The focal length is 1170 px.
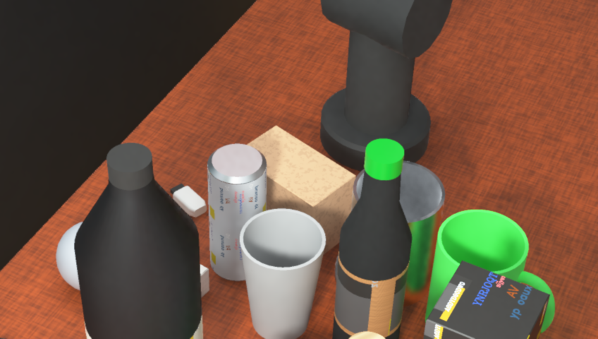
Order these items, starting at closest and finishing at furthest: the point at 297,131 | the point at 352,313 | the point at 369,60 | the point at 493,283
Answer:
the point at 493,283
the point at 352,313
the point at 369,60
the point at 297,131

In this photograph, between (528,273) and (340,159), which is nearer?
(528,273)

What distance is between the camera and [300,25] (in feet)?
4.700

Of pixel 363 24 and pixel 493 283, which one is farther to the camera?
pixel 363 24

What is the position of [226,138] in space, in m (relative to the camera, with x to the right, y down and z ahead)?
(-0.079, -0.034, 1.270)

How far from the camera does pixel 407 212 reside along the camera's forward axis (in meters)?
1.118

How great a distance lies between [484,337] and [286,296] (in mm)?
238

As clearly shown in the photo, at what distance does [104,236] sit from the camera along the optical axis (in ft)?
2.594

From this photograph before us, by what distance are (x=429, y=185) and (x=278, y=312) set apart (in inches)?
7.29

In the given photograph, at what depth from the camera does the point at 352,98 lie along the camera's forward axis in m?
1.214

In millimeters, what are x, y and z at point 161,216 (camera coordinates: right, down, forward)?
(-94, 32, 792)

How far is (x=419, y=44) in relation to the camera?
1143 mm

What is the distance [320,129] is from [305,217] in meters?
0.248

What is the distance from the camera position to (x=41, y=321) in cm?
107.0

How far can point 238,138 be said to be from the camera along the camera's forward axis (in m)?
1.270

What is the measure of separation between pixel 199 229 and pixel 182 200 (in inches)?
1.43

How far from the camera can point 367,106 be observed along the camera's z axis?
1205 mm

